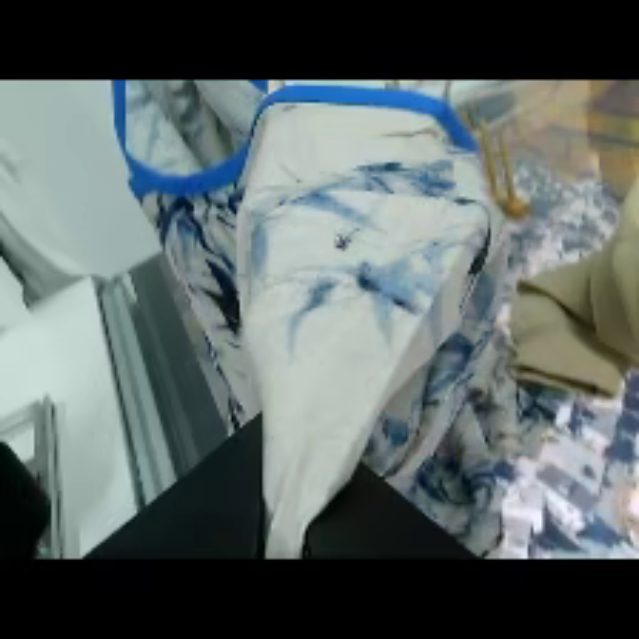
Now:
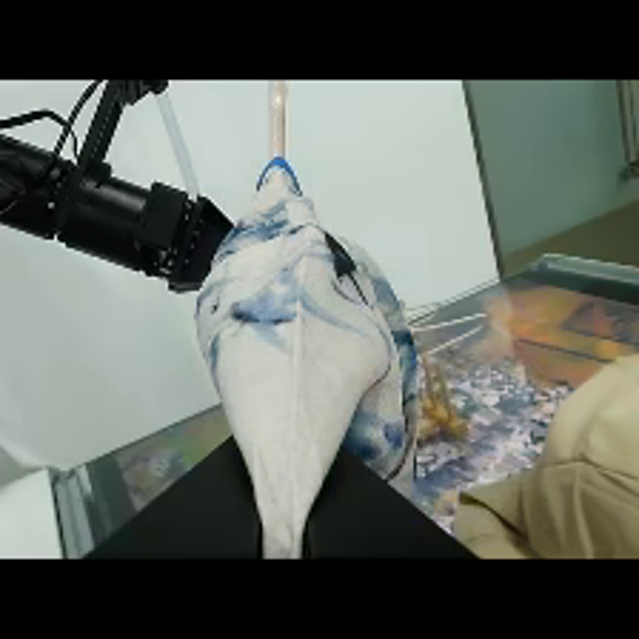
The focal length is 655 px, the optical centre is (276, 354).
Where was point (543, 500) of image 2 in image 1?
[615, 283]
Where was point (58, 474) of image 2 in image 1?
[103, 284]
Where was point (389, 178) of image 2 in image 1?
out of view
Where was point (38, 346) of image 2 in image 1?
[65, 148]
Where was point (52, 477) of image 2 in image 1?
[97, 286]
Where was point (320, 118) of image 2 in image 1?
out of view
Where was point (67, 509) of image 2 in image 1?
[113, 316]
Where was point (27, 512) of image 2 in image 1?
[75, 319]
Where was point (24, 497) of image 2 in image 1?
[71, 306]
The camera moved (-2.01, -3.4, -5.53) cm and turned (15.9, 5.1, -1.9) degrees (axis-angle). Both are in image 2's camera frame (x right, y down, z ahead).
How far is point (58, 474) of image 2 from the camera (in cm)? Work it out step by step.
Match in image 1: (103, 284)
Lens distortion: small
Without the rotation = (103, 284) rotated by (-15.9, -5.1, 1.9) degrees = (36, 461)
Disparity in x = 36 - 58 = -22 px
Pixels from centre = 36 - 276 = -240 px
Depth = (focal length × move right - pixels from centre × move ahead) / disparity = (655 × (-2.01) - (-240) × (-5.53)) / (-22) = (-1316.55 - 1327.2) / (-22) = -2643.75 / (-22) = 120.2 cm
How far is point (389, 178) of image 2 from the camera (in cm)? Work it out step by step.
Match in image 1: out of view, so can't triangulate
Estimated depth ≈ 130.3 cm
